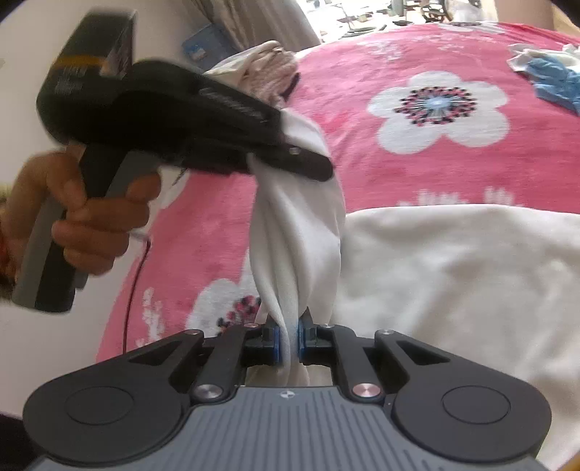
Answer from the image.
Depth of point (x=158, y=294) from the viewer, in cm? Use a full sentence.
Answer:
From the viewpoint of this photo, point (x=158, y=294) is 39 cm away.
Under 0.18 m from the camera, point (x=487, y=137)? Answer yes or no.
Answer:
no
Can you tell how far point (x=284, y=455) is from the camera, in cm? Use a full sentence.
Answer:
Point (x=284, y=455) is at a depth of 4 cm.
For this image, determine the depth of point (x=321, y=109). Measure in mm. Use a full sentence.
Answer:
The distance from the camera to point (x=321, y=109) is 463 mm.
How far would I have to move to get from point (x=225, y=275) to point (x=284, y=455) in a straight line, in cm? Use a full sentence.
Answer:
From point (x=225, y=275) to point (x=284, y=455) it is 32 cm.
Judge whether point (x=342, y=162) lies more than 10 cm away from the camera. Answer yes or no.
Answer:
yes
